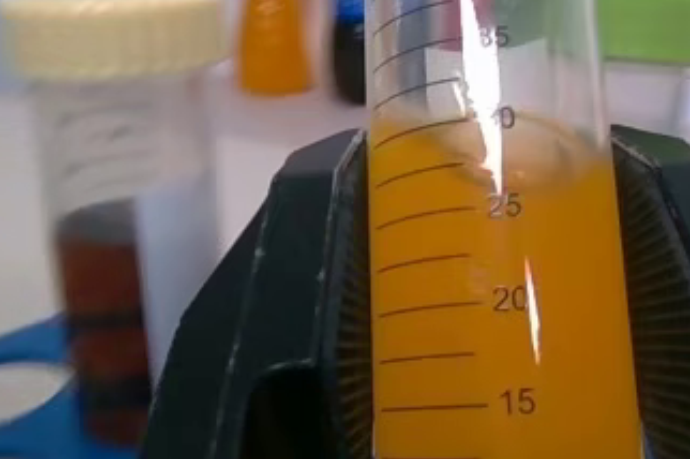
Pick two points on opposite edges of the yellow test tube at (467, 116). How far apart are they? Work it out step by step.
Real size ≈ 2.6 cm
Edge pixels: (369, 122), (603, 110)
Size in the image = √((603 − 369)² + (122 − 110)²) = 234 px
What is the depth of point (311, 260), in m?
0.077
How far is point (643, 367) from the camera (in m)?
0.086
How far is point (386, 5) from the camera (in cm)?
9.9
